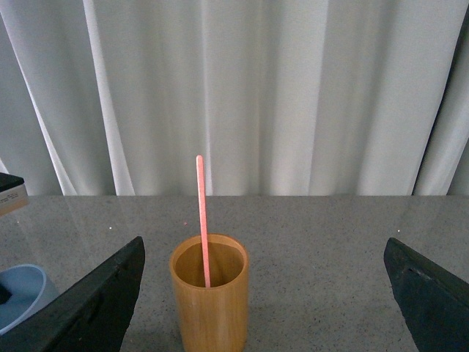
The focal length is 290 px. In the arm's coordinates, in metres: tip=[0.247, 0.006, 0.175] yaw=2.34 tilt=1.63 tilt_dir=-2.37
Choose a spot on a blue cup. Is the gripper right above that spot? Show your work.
Blue cup: pixel (23, 289)
Where the gripper would land: below the picture
Offset right in the picture ≈ -0.241 m
Offset up in the picture ≈ 0.145 m
Picture right, in the arm's axes = (cos(yaw), sin(yaw)) = (cos(2.34), sin(2.34)) = (-0.696, 0.718)
Picture up, in the arm's axes = (-sin(yaw), cos(yaw)) = (-0.718, -0.696)
Move = offset right · picture right + offset up · picture up = -0.241 · (-0.696, 0.718) + 0.145 · (-0.718, -0.696) = (0.064, -0.274) m
Goal = tip + move = (0.247, 0.006) + (0.064, -0.274) = (0.311, -0.268) m
Distance to move = √(0.064² + (-0.274)²) = 0.281 m
Lined up (within 0.02 m)? 0.281 ≥ 0.02, so no
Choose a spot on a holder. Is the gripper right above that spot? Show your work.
Holder: pixel (210, 308)
Where the gripper would land: below the picture
Offset right in the picture ≈ -0.036 m
Offset up in the picture ≈ 0.113 m
Picture right, in the arm's axes = (cos(yaw), sin(yaw)) = (cos(2.34), sin(2.34)) = (-0.696, 0.718)
Picture up, in the arm's axes = (-sin(yaw), cos(yaw)) = (-0.718, -0.696)
Move = offset right · picture right + offset up · picture up = -0.036 · (-0.696, 0.718) + 0.113 · (-0.718, -0.696) = (-0.056, -0.104) m
Goal = tip + move = (0.247, 0.006) + (-0.056, -0.104) = (0.191, -0.098) m
Distance to move = √((-0.056)² + (-0.104)²) = 0.118 m
Lined up (within 0.02 m)? 0.118 ≥ 0.02, so no
